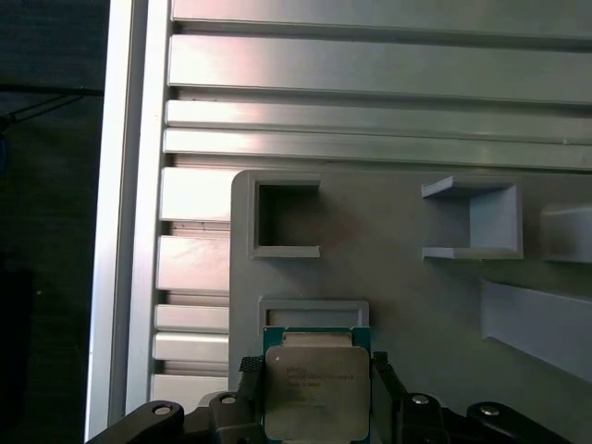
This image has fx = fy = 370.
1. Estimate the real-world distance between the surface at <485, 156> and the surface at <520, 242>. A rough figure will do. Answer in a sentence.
My estimate is 7cm.
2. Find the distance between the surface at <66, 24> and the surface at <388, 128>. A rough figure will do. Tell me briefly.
approx 129cm
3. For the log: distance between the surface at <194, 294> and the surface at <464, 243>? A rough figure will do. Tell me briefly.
Roughly 16cm in a straight line.
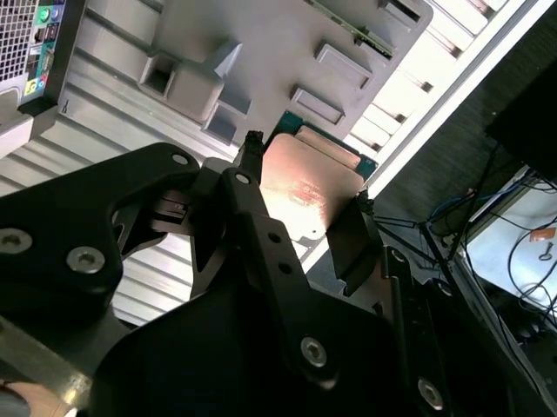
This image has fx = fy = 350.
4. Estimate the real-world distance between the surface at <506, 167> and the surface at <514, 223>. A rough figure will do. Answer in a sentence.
My estimate is 22cm.
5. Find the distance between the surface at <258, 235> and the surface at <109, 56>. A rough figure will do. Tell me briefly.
approx 35cm
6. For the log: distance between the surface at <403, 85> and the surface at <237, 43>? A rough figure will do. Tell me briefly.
Roughly 17cm in a straight line.
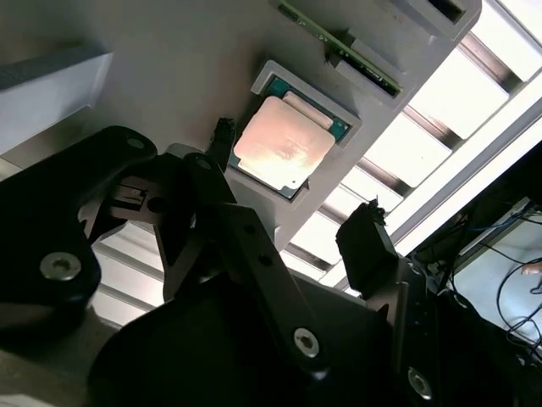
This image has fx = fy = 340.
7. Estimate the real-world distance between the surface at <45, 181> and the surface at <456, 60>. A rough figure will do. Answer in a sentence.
My estimate is 19cm.
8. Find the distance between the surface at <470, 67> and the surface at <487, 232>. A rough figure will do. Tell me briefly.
approx 97cm
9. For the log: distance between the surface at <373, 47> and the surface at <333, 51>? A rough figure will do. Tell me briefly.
Roughly 2cm in a straight line.
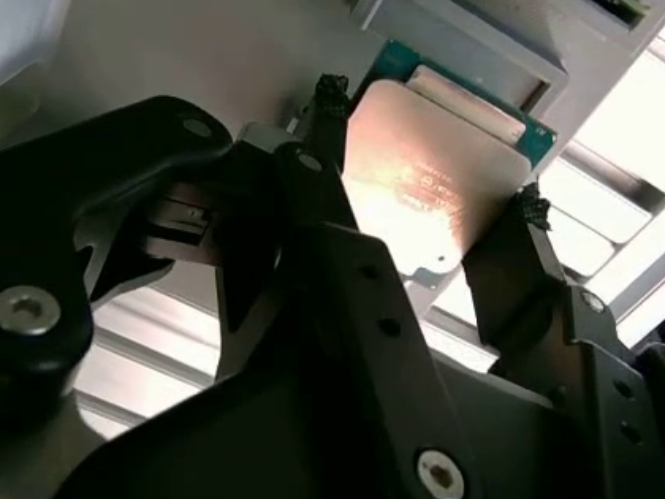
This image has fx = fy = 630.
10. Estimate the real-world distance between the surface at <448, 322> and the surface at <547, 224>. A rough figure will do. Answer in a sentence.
My estimate is 11cm.
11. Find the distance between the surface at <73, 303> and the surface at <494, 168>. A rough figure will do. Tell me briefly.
approx 10cm
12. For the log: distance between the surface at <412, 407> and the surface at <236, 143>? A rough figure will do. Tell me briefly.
Roughly 6cm in a straight line.
